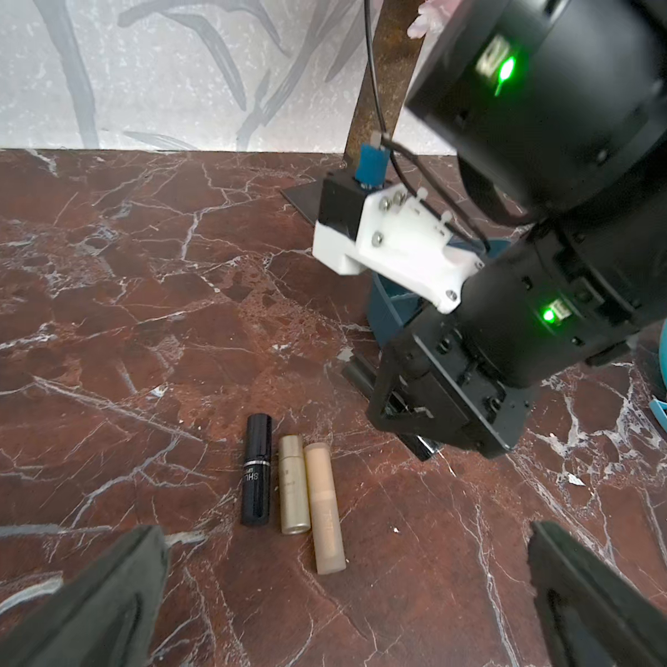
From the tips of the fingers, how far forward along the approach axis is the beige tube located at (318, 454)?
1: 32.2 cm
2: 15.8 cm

2

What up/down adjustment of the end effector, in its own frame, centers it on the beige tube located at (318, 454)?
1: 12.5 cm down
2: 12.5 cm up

1

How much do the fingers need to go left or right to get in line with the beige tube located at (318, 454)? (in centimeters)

2.0 cm left

